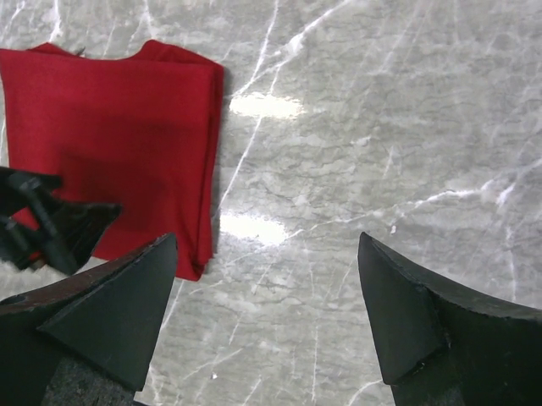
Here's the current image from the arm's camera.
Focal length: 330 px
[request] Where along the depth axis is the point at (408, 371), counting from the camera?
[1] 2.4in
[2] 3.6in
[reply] [2] 3.6in
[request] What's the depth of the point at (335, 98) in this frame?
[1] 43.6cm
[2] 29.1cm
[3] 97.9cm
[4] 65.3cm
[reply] [2] 29.1cm
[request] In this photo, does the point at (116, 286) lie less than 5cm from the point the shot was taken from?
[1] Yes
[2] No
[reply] [2] No
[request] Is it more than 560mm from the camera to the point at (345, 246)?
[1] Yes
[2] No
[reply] [2] No
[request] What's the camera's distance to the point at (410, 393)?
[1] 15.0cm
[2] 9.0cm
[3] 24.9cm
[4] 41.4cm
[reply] [2] 9.0cm
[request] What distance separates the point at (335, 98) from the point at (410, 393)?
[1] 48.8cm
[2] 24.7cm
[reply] [2] 24.7cm
